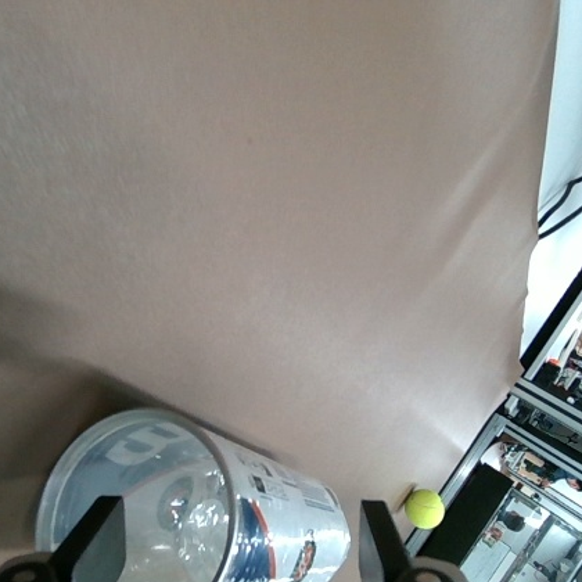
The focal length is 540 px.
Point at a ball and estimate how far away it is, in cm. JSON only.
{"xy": [424, 506], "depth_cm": 92.4}
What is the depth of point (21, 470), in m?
0.179
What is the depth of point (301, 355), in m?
0.305
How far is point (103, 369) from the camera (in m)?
0.185
